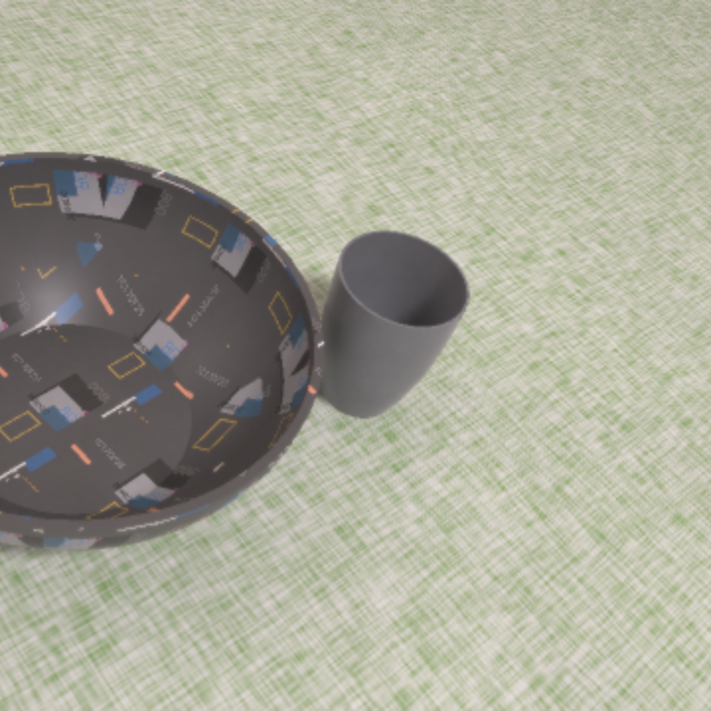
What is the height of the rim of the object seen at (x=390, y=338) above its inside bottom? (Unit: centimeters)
6
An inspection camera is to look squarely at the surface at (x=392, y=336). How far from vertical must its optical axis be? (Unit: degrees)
90
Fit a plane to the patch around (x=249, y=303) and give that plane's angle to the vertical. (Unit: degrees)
29
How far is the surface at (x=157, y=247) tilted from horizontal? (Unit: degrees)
57
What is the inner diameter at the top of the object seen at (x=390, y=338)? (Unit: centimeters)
5
